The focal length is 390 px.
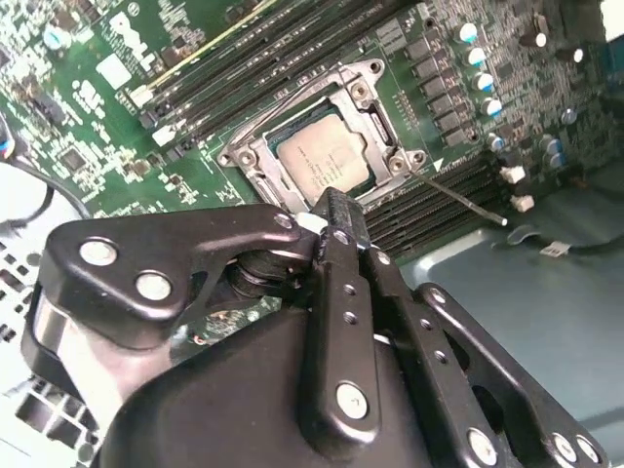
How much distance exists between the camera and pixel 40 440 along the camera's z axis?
8.50 inches

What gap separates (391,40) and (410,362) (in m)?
0.169

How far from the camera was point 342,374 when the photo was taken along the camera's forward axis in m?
0.066

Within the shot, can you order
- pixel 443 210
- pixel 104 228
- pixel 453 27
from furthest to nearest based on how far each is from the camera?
pixel 443 210 > pixel 453 27 > pixel 104 228

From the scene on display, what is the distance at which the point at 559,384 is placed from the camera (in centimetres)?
15.5

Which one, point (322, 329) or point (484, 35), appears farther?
point (484, 35)

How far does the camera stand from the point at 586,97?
21.1cm

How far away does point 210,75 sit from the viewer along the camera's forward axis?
0.197m

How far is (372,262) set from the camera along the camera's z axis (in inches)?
4.86

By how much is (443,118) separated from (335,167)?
63 mm

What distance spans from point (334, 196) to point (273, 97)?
80 millimetres

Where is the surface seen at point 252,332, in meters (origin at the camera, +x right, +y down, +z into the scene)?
(-0.012, 0.020, 0.076)

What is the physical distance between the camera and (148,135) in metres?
0.214

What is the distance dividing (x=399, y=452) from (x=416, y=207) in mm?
188

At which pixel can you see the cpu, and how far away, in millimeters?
(319, 161), 215 millimeters

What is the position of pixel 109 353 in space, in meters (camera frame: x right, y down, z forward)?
(-0.034, 0.021, 0.065)

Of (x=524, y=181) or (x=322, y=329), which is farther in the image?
(x=524, y=181)

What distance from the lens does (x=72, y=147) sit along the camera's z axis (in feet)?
0.710
